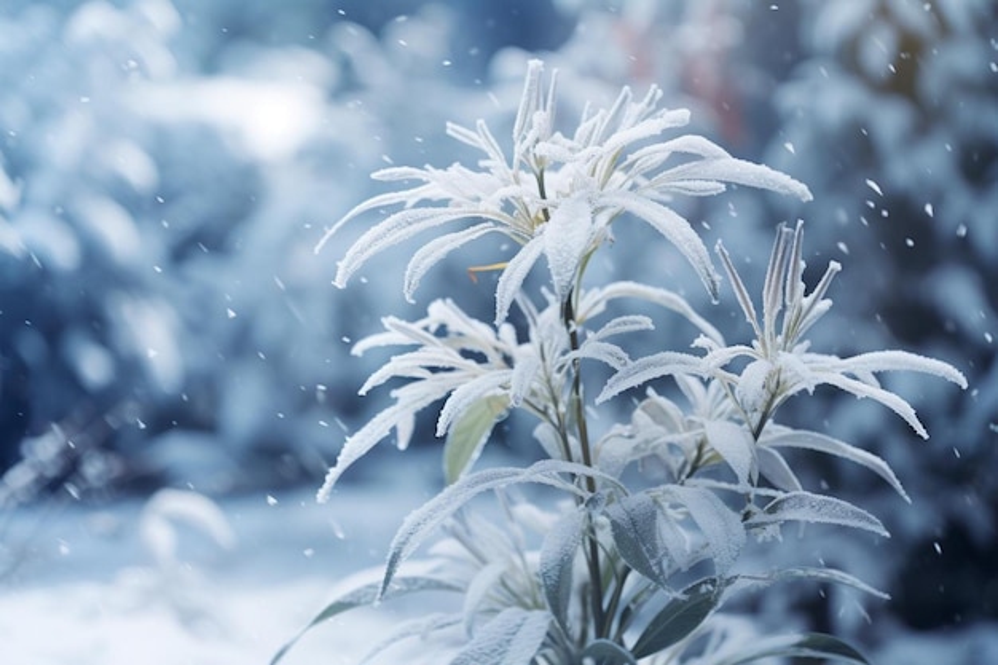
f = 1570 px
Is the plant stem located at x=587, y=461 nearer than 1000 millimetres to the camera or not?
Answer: yes
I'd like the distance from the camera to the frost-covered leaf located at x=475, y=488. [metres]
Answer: 0.612 metres
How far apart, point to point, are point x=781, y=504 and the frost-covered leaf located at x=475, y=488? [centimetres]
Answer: 12.6 centimetres
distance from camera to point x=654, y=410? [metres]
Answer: 0.702 metres
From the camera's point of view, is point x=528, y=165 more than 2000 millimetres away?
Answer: no
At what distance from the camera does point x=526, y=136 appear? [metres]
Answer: 0.627 metres
